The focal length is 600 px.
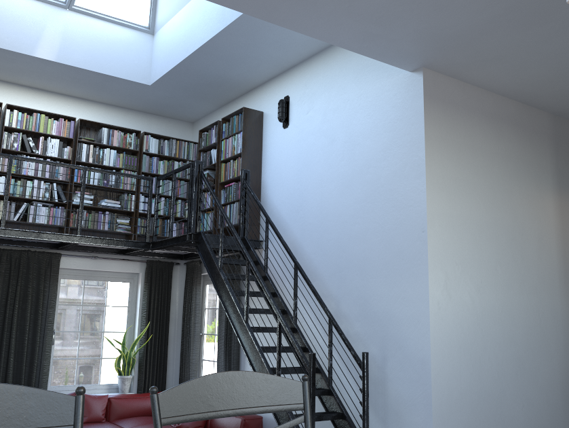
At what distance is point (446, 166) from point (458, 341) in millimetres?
1499

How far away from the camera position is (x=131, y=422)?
7208 mm

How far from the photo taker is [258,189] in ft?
23.9

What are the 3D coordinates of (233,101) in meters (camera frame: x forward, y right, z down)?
(8.16, -0.70, -1.54)

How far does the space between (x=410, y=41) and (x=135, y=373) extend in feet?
18.8

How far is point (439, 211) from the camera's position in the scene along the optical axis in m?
5.18

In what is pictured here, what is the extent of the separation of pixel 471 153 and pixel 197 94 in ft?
12.8

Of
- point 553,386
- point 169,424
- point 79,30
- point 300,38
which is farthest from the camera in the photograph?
point 79,30

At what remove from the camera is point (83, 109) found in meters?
8.21

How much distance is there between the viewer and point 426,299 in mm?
4985

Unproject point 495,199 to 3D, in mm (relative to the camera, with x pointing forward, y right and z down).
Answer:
(5662, 1980, -138)

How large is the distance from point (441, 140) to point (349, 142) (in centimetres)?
102

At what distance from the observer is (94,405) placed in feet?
23.7

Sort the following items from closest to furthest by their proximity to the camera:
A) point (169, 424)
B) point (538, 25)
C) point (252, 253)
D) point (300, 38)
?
point (169, 424) < point (538, 25) < point (300, 38) < point (252, 253)

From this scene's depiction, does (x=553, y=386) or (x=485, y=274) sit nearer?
(x=485, y=274)

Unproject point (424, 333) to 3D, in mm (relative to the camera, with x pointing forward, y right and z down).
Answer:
(4961, 1147, 972)

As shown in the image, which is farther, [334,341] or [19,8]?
[19,8]

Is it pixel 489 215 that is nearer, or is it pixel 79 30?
pixel 489 215

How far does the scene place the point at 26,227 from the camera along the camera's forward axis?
7.58 meters

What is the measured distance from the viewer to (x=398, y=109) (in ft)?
18.1

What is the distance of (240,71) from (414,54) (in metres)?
2.72

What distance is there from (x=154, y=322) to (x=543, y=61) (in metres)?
5.79

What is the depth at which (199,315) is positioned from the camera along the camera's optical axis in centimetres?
813
